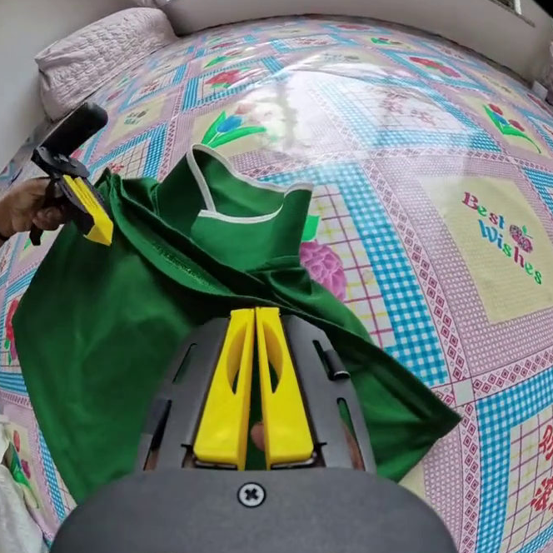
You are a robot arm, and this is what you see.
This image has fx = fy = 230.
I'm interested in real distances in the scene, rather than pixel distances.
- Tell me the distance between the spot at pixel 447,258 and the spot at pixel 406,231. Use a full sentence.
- The real-world distance between the spot at pixel 447,258 and the spot at pixel 406,231 is approximately 5.1 cm.
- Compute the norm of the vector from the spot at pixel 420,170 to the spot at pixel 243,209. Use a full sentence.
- The distance from the spot at pixel 420,170 to the spot at pixel 243,209 is 22.3 cm.
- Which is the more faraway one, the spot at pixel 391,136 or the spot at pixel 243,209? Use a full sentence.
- Of the spot at pixel 391,136 and the spot at pixel 243,209, the one sitting further away is the spot at pixel 391,136.
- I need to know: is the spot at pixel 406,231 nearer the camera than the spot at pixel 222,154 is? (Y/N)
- Y.
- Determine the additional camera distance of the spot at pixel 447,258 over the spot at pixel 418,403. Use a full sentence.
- Along the optical axis, the spot at pixel 447,258 is offset behind the spot at pixel 418,403 by 5.7 cm.
